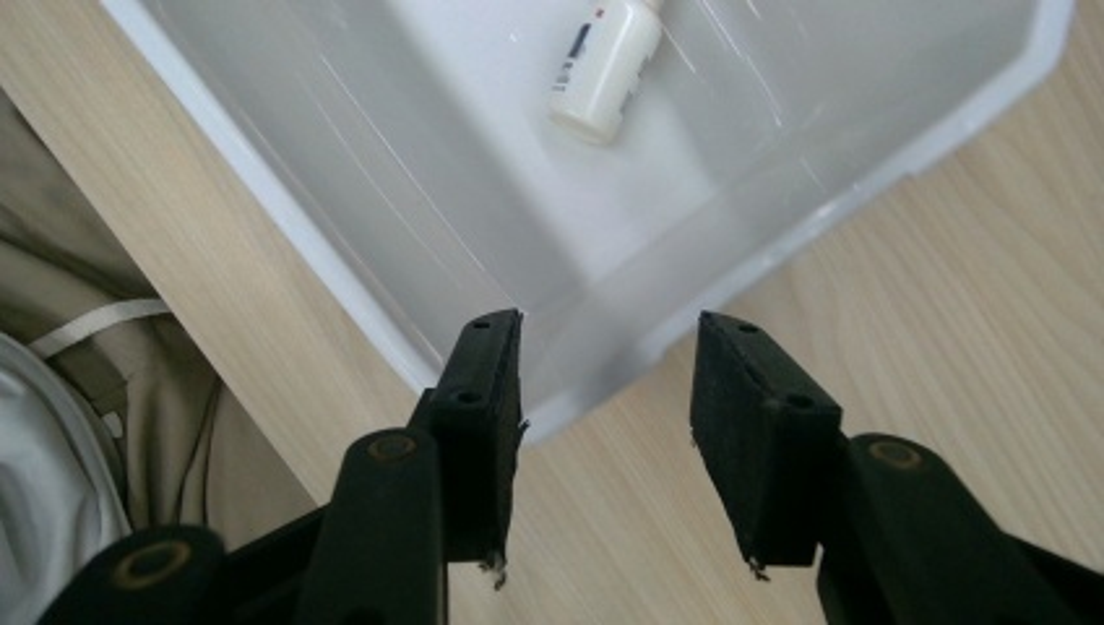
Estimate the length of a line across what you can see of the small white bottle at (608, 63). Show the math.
Physical size: about 3.1 cm
Edge pixels: (574, 47), (639, 78)
Size in pixels = sqrt((639 - 574)^2 + (78 - 47)^2) = 72 px
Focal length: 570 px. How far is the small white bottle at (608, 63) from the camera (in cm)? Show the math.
Depth = focal length * physical size / size in pixels = 570 * 3.1 / 72 = 24.5 cm
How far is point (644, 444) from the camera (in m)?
0.276
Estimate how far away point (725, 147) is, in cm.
25.5
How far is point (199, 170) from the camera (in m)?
0.255
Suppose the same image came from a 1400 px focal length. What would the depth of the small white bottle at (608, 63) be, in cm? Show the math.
Depth = focal length * physical size / size in pixels = 1400 * 3.1 / 72 = 60.3 cm
